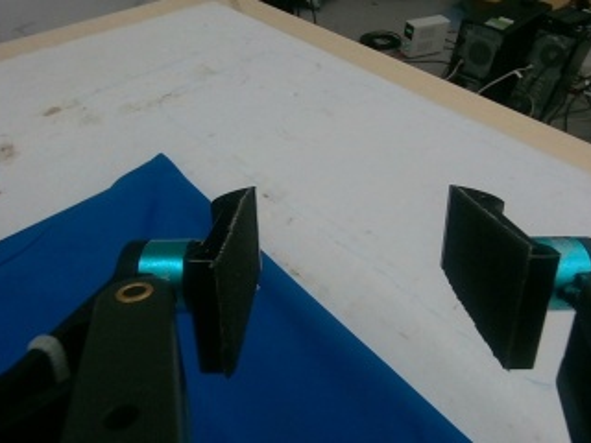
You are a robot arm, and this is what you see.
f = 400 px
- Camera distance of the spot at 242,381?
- 21.0 centimeters.
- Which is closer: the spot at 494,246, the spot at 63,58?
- The spot at 494,246.
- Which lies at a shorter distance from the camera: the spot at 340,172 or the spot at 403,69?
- The spot at 340,172.
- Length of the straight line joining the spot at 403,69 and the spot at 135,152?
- 30.9 centimeters.
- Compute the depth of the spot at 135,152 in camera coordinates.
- 34.7 centimeters.
